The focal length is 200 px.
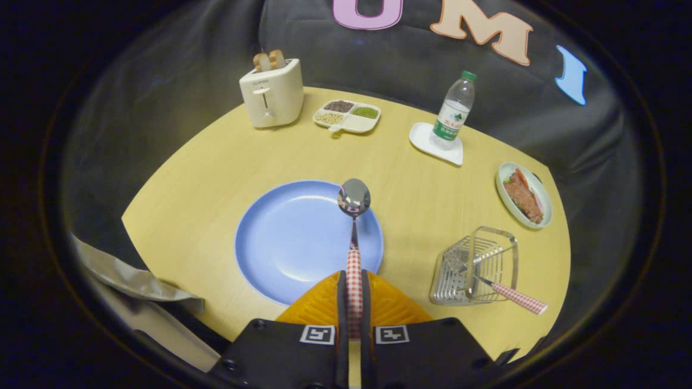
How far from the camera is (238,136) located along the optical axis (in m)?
0.45

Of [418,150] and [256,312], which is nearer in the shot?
[256,312]

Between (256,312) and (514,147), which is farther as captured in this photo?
(514,147)

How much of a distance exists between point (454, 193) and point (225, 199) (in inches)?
17.61

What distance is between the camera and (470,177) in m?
0.37

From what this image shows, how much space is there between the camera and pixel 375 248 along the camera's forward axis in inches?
10.06

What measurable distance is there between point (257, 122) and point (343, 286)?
48.3cm

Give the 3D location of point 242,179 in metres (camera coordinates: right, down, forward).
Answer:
(-0.210, -0.035, 0.357)

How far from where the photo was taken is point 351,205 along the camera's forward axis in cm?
21.5

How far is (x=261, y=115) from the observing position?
0.41 metres

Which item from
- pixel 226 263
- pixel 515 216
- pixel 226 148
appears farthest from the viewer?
pixel 226 148

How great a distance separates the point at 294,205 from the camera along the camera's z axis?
309mm

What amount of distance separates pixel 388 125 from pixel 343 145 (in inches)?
5.99

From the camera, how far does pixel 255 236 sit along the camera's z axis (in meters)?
0.27

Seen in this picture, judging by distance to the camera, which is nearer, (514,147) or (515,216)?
(515,216)

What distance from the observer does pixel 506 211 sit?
320mm

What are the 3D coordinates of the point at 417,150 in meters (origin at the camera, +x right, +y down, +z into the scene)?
(0.161, -0.115, 0.415)

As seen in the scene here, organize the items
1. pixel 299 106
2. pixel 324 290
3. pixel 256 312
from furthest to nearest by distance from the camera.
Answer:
1. pixel 299 106
2. pixel 256 312
3. pixel 324 290

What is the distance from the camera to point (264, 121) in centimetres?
43.1

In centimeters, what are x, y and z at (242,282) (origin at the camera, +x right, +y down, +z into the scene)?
(-15.8, 15.1, 23.6)

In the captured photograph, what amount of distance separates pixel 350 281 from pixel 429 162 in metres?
0.36

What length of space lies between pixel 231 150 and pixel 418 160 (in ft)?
1.44

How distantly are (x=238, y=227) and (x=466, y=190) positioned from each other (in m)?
0.42
